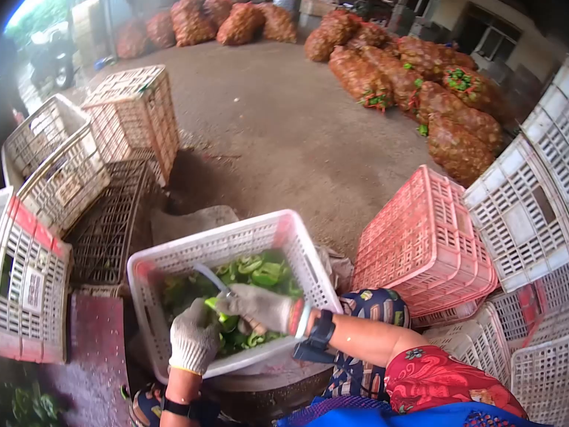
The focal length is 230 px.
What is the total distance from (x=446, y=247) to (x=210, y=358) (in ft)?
1.760

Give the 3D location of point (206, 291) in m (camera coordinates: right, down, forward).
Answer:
(-0.267, 0.261, 0.710)

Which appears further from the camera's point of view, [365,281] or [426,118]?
[426,118]

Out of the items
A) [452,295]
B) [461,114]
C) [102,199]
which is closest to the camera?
[452,295]

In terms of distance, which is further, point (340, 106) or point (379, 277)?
point (340, 106)

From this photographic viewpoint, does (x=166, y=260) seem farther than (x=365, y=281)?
No

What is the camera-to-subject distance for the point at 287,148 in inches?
47.33

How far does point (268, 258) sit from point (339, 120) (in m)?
1.080

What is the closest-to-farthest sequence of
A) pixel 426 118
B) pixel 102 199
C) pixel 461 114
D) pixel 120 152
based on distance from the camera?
pixel 102 199 < pixel 120 152 < pixel 461 114 < pixel 426 118

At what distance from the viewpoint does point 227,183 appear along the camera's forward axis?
3.405 feet

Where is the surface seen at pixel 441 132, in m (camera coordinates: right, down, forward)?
(1.095, -0.587, 1.259)

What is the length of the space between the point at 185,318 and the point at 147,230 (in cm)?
54.0

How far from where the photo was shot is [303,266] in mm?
683

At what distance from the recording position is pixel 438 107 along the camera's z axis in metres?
1.258

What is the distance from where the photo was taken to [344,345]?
0.324 meters

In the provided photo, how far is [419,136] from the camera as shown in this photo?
5.111ft

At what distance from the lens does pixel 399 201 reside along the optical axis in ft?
2.251

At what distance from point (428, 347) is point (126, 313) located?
72.2 centimetres

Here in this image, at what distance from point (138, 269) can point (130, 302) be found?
0.100 metres

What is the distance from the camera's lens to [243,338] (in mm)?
643

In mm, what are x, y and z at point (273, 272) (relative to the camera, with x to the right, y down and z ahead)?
(-38, 205, 777)

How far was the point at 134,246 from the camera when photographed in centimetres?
62.1

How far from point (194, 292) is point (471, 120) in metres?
1.968
